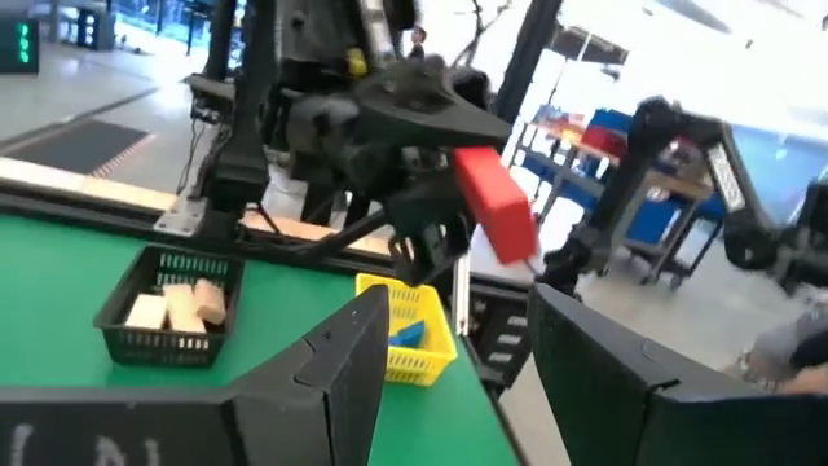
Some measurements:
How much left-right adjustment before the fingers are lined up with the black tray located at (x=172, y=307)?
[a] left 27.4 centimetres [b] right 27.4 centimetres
[a]
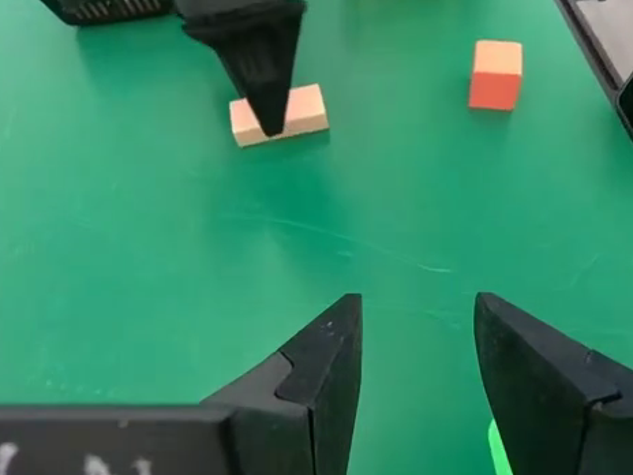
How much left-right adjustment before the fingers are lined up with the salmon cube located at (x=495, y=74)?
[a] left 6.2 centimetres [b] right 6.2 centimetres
[b]
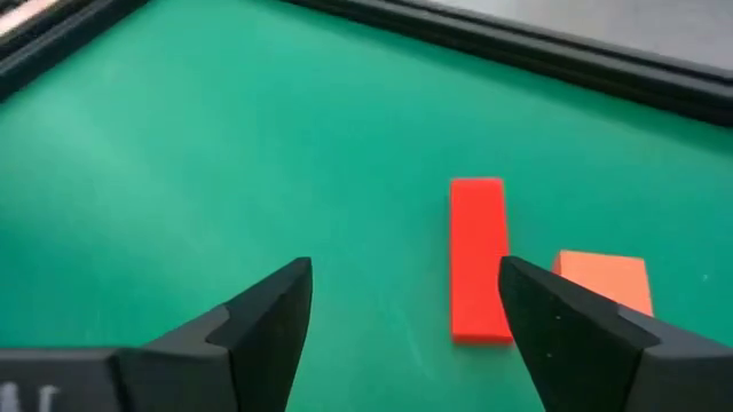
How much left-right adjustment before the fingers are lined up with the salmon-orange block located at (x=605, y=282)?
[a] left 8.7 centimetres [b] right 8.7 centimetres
[b]
